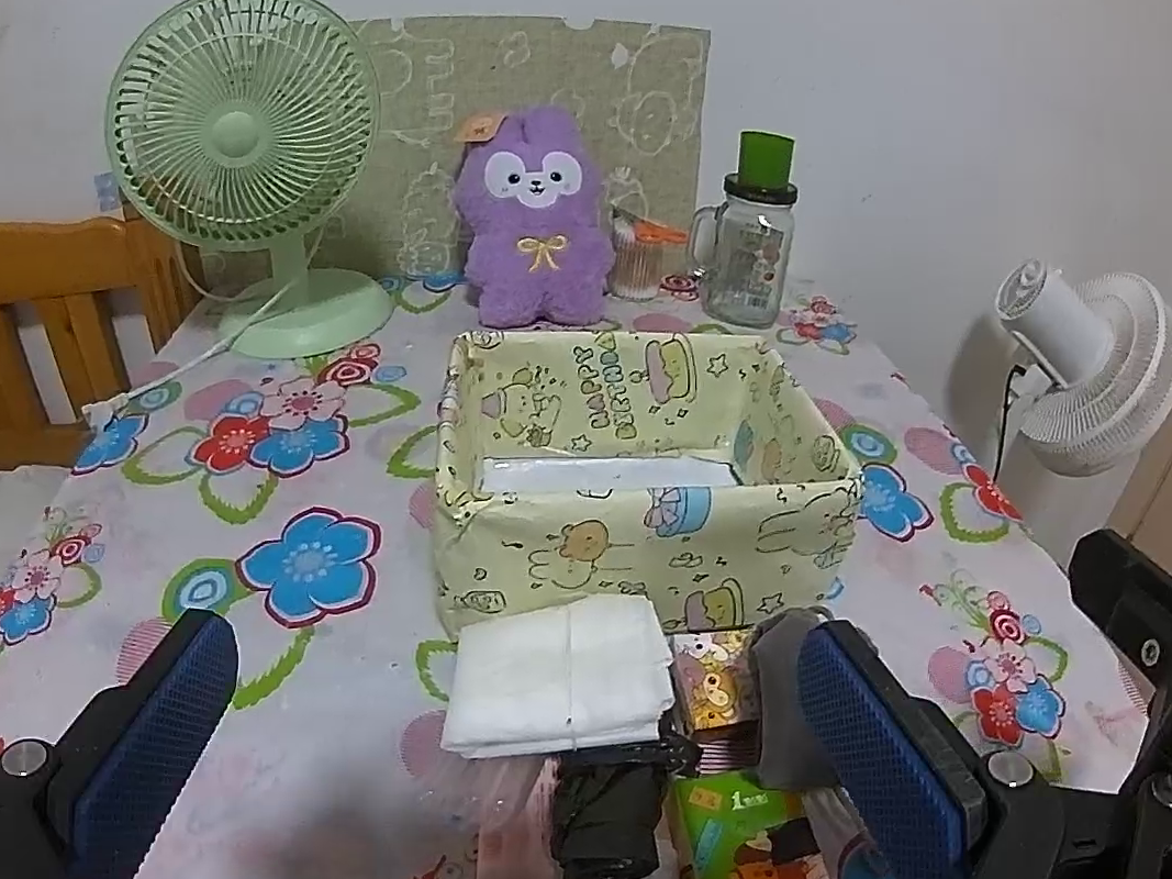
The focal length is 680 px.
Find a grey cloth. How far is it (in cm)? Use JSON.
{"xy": [790, 761], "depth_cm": 22.3}
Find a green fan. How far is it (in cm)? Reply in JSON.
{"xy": [241, 122], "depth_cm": 41.7}
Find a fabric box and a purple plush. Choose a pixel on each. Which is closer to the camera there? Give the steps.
Fabric box: pixel (740, 554), depth ~ 29.3 cm
Purple plush: pixel (527, 197), depth ~ 59.1 cm
Depths: 29.3 < 59.1
Answer: fabric box
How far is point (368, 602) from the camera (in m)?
0.348
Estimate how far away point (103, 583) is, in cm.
34.5
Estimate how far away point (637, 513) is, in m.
0.271
